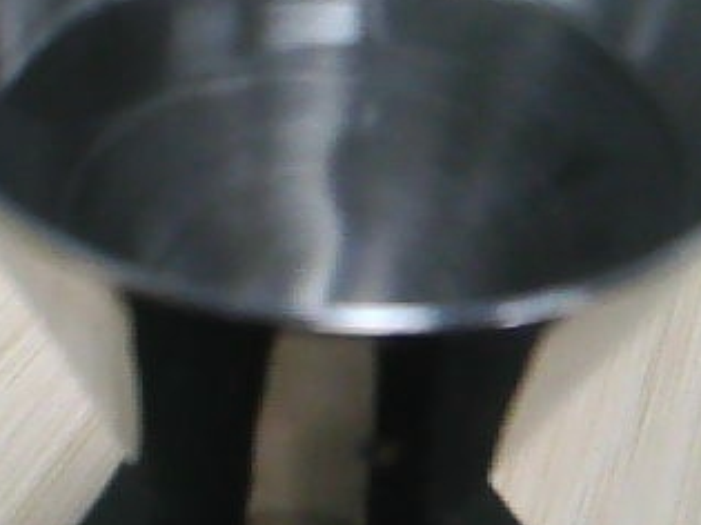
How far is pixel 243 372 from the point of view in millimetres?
62

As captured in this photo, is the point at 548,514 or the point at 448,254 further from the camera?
the point at 548,514

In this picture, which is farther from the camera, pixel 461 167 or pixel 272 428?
pixel 461 167

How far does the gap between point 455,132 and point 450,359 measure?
51 mm

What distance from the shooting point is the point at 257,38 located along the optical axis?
0.11 metres

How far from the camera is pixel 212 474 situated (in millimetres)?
76

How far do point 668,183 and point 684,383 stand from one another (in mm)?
111

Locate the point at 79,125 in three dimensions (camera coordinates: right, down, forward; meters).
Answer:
(-0.024, -0.012, 0.097)

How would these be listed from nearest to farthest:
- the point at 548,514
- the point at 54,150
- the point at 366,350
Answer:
1. the point at 366,350
2. the point at 54,150
3. the point at 548,514

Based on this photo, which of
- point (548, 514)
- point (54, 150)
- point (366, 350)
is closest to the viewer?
point (366, 350)

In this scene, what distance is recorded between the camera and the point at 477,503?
0.10 meters

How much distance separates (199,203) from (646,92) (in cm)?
4.3

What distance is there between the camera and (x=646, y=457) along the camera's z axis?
18.4 centimetres

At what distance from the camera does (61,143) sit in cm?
9.5

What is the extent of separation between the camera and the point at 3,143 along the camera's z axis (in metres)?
0.09

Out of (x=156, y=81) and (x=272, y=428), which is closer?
(x=272, y=428)

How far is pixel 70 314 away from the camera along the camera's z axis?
66 millimetres

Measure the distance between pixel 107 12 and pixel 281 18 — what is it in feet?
0.06

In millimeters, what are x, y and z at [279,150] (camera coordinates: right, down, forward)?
(-7, -11, 109)

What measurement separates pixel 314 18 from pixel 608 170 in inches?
1.25

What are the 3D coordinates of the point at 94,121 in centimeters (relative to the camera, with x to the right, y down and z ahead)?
(-2.3, -1.3, 9.8)

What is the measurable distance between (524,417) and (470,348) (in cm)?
12.8

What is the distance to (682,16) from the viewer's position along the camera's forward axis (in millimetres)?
94
